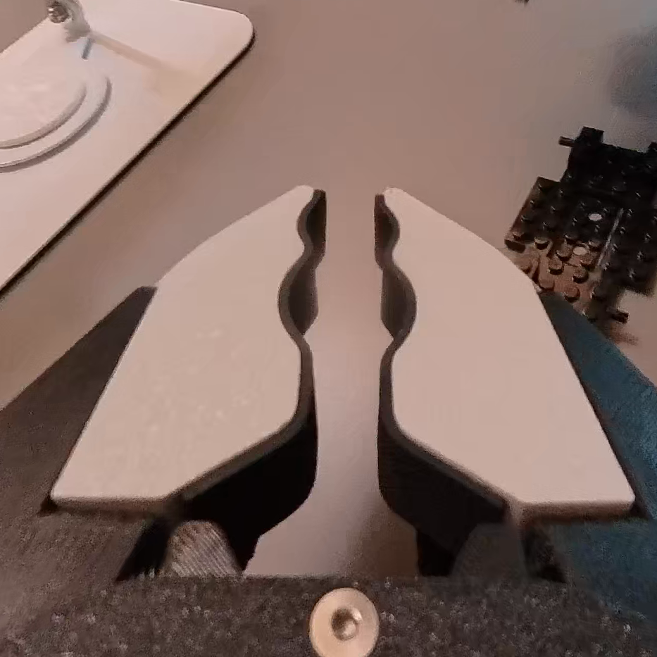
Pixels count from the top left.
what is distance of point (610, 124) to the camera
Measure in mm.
I'd say 213 mm.

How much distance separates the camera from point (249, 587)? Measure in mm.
Roughly 57 mm from the viewpoint.

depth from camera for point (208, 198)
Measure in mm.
249 mm.

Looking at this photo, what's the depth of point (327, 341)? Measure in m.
The depth is 0.202 m.

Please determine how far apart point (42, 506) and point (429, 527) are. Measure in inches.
~1.8 in

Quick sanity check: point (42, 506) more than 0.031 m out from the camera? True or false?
true

